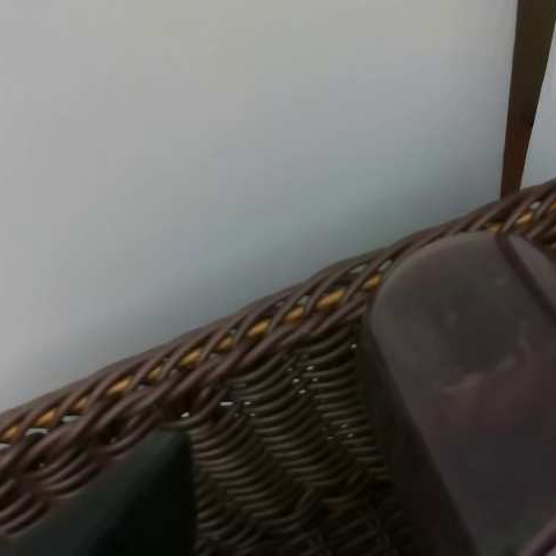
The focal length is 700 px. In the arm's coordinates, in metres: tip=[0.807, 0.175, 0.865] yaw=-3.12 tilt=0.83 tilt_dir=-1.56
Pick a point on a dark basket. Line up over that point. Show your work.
Dark basket: pixel (258, 385)
Going straight down, the gripper lands at: (380, 526)
Error right in the picture: about -0.033 m
Error up in the picture: about 0.030 m
Picture right, in the arm's axes = (cos(yaw), sin(yaw)) = (cos(-3.12), sin(-3.12)) = (-1.000, -0.022)
Picture up, in the arm's axes = (-sin(yaw), cos(yaw)) = (0.022, -1.000)
Move = error right * picture right + error up * picture up = -0.033 * (-1.000, -0.022) + 0.030 * (0.022, -1.000) = (0.034, -0.029) m
New position = tip + move = (0.807, 0.175) + (0.034, -0.029) = (0.841, 0.146) m
Length of the move = sqrt(0.034^2 + (-0.029)^2) = 0.045 m
Already lined up (within 0.02 m)? 0.045 >= 0.02, so no
